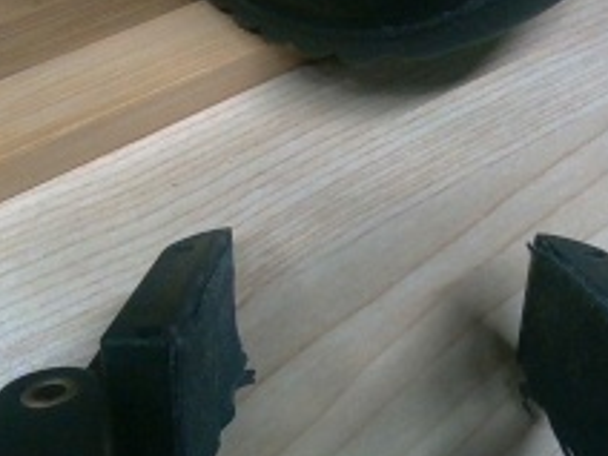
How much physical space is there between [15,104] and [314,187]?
0.200 feet

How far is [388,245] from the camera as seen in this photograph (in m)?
0.119

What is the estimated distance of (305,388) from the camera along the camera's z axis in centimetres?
10.5

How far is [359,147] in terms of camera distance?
5.20 inches

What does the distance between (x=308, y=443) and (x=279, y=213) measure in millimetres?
45

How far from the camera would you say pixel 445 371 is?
0.106 meters

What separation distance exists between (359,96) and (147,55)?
0.151ft

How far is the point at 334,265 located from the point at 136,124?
0.051 m

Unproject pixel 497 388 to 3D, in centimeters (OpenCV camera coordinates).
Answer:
(3.3, 2.7, 10.4)

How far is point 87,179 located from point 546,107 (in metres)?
0.099

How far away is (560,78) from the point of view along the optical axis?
0.142 m

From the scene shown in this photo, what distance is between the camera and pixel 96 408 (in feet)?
0.209

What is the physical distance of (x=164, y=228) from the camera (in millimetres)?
122

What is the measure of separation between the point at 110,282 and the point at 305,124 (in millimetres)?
52

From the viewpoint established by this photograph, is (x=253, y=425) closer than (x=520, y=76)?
Yes

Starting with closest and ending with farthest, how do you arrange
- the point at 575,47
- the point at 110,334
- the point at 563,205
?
1. the point at 110,334
2. the point at 563,205
3. the point at 575,47

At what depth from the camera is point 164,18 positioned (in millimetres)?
138

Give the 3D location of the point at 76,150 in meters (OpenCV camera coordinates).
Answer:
(-0.045, -0.015, 0.127)

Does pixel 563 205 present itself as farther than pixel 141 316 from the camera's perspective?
Yes

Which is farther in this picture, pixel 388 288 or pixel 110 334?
pixel 388 288

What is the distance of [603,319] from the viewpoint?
0.227ft

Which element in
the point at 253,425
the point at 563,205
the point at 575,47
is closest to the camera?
the point at 253,425

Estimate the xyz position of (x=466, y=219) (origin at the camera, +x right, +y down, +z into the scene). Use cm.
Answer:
(3.2, -0.2, 12.2)
